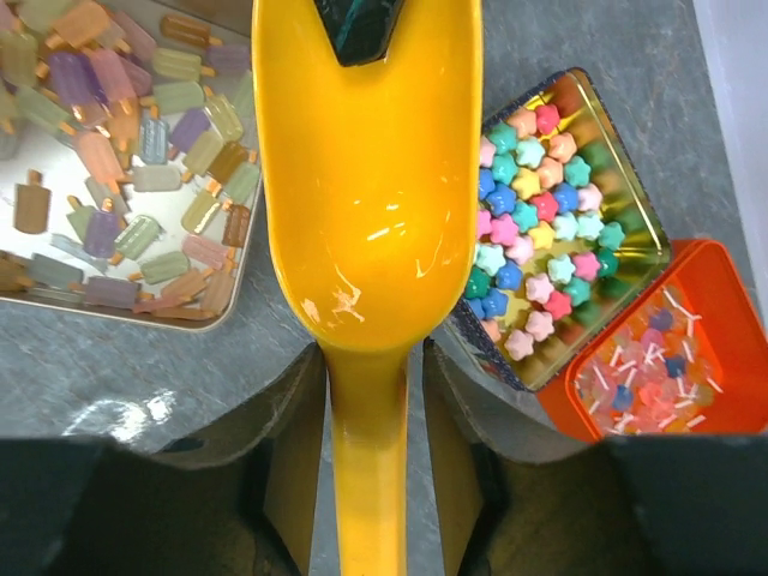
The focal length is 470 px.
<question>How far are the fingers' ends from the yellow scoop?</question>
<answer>About 0.064 m.</answer>
